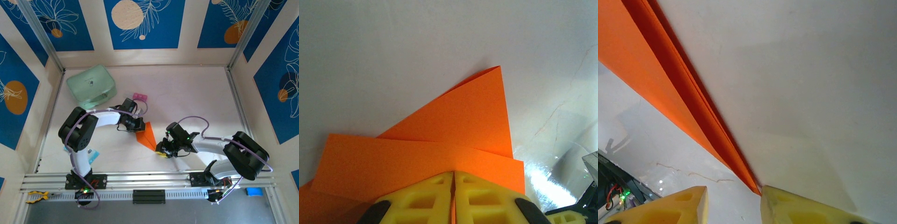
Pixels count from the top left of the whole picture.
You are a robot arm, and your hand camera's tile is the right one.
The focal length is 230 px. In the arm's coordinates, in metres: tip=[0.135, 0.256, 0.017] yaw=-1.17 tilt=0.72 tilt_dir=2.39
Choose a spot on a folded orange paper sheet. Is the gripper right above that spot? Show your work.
Folded orange paper sheet: at (634, 52)
Going straight down, the gripper lands at: (744, 186)
Offset right in the image ≈ -0.057 m
Offset up in the image ≈ 0.045 m
Image right, in the arm's axes = (cos(yaw), sin(yaw)) = (cos(-1.17), sin(-1.17)) = (0.390, -0.921)
Image up, in the arm's axes = (-sin(yaw), cos(yaw)) = (0.921, 0.390)
Move = offset right * image right + offset up * image up = -0.057 * (0.390, -0.921) + 0.045 * (0.921, 0.390) = (0.019, 0.070) m
Goal = tip + move = (0.135, 0.256) + (0.019, 0.070) = (0.154, 0.326) m
Length of the move = sqrt(0.019^2 + 0.070^2) = 0.073 m
Lined up (within 0.02 m)? 0.073 >= 0.02, so no
